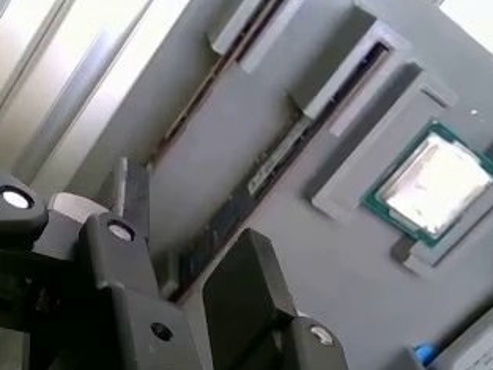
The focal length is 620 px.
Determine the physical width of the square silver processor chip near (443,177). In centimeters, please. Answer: 3.2
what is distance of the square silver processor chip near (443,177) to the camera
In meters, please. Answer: 0.221
